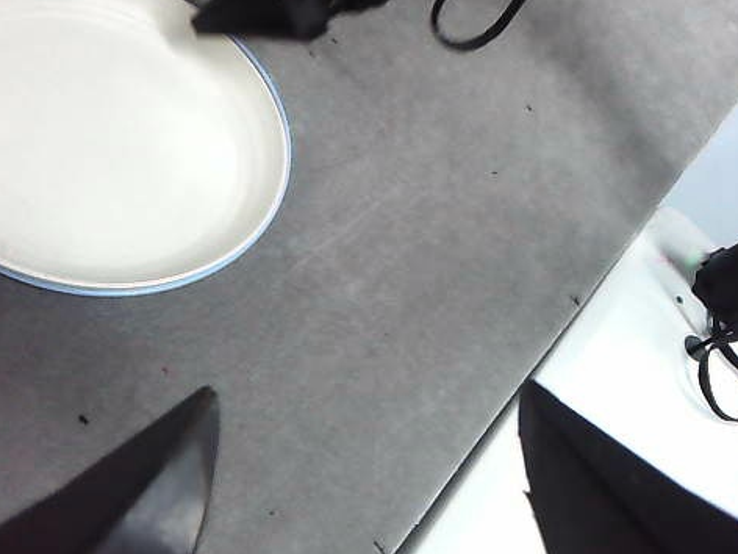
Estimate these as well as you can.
What's the depth of the white plate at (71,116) in this frame? Tell me briefly.
Answer: Approximately 389mm.
The white plate - right of the hand or not? Reply YES or NO.
Answer: NO
